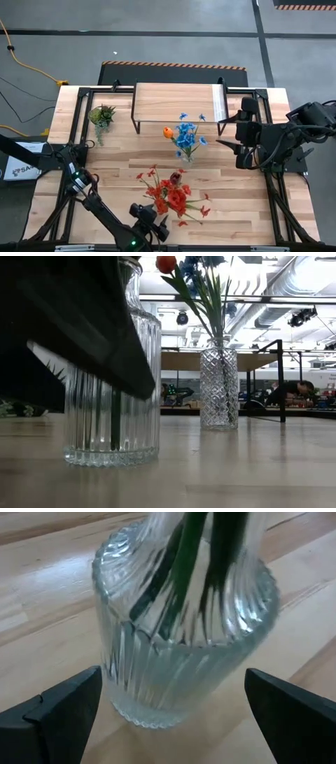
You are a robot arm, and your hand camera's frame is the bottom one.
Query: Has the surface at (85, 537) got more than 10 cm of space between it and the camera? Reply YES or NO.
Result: YES
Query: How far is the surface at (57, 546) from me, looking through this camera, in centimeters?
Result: 19.3
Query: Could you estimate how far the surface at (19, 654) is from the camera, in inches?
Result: 5.3
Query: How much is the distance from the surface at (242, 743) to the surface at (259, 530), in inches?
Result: 9.4
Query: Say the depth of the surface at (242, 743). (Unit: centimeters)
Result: 13.3
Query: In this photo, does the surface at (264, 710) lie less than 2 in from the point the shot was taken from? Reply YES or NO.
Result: NO
